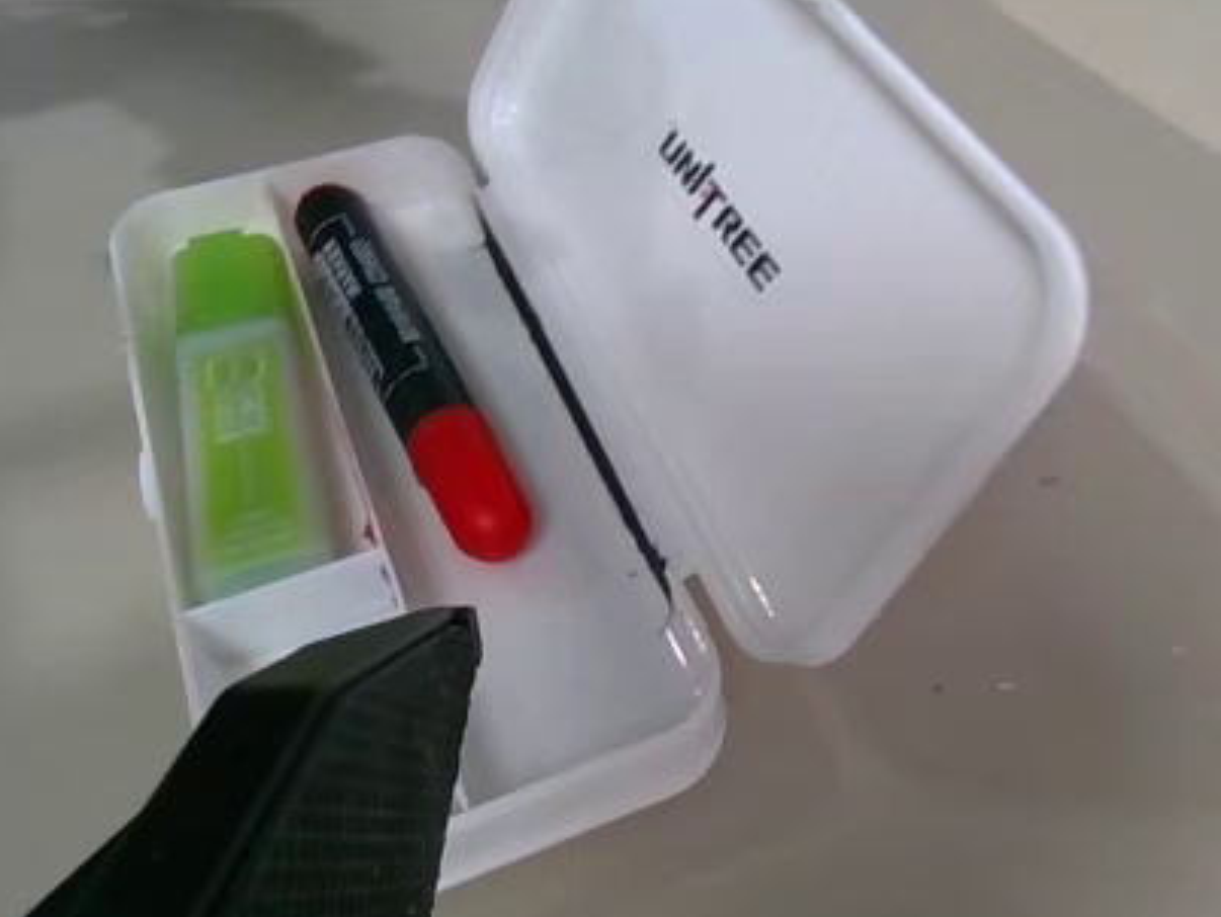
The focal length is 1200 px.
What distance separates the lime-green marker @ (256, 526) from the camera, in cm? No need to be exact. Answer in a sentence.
The camera sees the lime-green marker @ (256, 526) at a depth of 23 centimetres.
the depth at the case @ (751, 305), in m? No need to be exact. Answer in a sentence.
Seen from the camera, the case @ (751, 305) lies at a depth of 0.22 metres.
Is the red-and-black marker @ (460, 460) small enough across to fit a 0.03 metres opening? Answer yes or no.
Yes.
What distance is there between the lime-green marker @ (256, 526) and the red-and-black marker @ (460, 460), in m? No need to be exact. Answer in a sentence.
The lime-green marker @ (256, 526) and the red-and-black marker @ (460, 460) are 0.04 metres apart.
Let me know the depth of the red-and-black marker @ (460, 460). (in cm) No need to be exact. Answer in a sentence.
The red-and-black marker @ (460, 460) has a depth from the camera of 24 centimetres.
